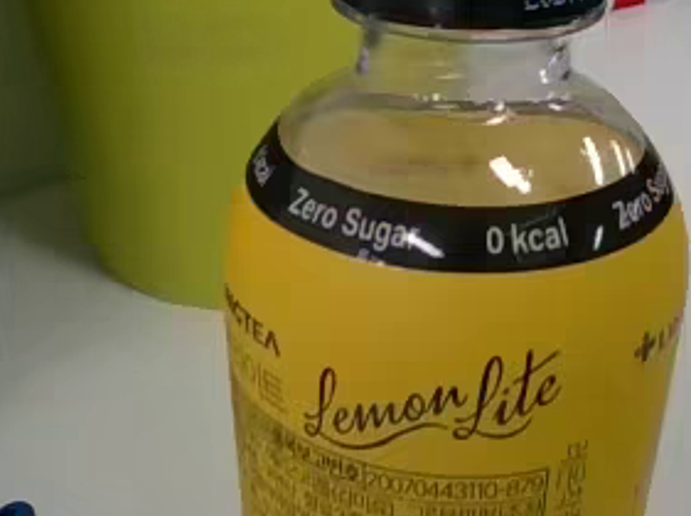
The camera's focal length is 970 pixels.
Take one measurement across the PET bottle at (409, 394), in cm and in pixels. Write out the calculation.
True span ≈ 5.6 cm
Edges: (232, 394), (667, 394)
Span in the image = 667 - 232 = 435 px
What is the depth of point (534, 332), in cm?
10.5
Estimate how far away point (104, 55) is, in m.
0.34
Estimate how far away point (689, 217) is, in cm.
45.9
